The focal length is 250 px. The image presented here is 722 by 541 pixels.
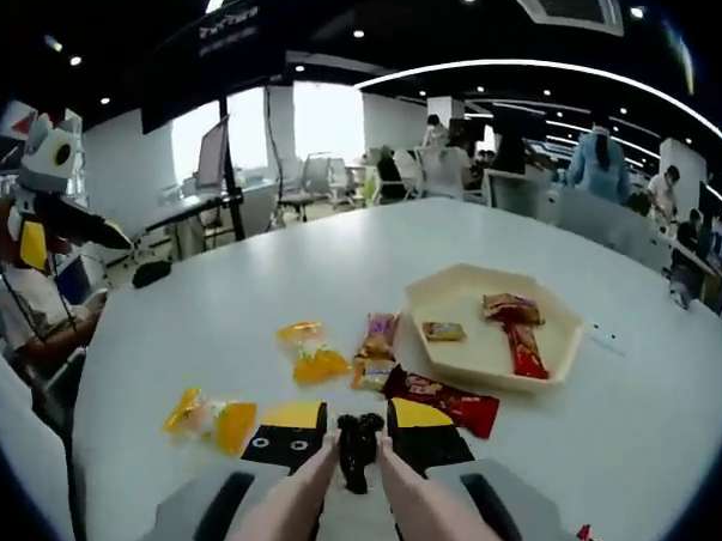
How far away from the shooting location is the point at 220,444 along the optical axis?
13.5 centimetres

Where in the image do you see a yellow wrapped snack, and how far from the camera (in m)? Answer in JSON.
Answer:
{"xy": [311, 358], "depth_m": 0.209}

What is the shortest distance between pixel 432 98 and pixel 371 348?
671.3 centimetres

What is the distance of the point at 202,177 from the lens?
736 mm

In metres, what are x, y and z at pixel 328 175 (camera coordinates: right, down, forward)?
(-0.360, -1.073, 2.694)

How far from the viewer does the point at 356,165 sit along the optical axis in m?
4.379

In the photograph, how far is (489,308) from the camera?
260mm

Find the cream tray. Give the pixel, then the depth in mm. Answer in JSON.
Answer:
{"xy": [486, 351], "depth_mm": 220}

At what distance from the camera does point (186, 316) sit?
0.289 meters

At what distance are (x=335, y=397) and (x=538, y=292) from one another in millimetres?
277

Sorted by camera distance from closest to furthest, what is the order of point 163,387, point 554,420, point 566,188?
point 554,420 → point 163,387 → point 566,188

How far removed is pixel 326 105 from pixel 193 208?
513.0 centimetres

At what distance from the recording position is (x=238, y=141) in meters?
3.793

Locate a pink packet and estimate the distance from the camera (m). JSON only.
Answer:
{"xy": [380, 334], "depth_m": 0.237}

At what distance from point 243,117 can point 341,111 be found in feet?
6.933

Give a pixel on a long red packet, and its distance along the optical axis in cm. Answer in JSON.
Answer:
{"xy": [525, 344], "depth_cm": 20.6}

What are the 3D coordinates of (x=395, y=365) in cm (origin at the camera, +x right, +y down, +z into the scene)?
(3.0, 8.2, 20.6)

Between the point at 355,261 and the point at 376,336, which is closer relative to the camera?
the point at 376,336

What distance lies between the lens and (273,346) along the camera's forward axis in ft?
0.801

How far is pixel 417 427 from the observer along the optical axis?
0.255ft

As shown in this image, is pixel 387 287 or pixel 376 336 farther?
pixel 387 287
